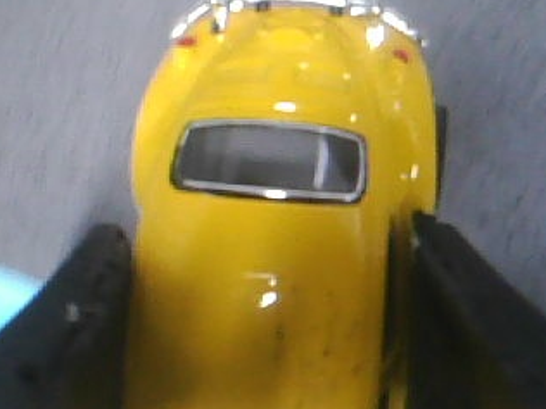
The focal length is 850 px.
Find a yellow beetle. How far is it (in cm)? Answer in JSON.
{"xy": [285, 140], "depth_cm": 10.7}
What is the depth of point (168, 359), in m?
0.08
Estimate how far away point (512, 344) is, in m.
0.08
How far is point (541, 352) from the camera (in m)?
0.08
